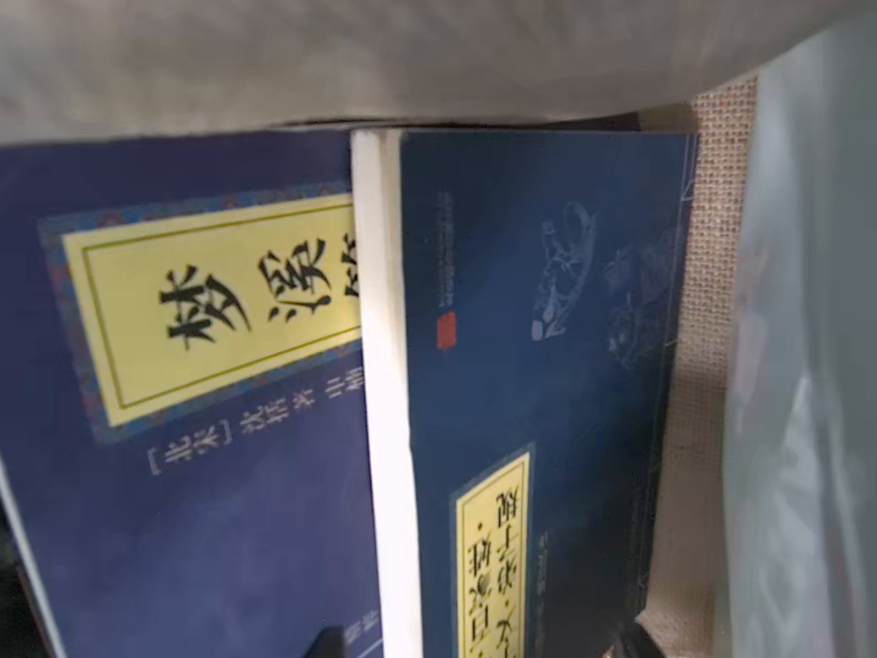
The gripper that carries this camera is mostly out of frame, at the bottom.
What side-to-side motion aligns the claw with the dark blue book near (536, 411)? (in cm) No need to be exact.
2 cm right, more or less.
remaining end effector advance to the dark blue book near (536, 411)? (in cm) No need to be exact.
About 6 cm.
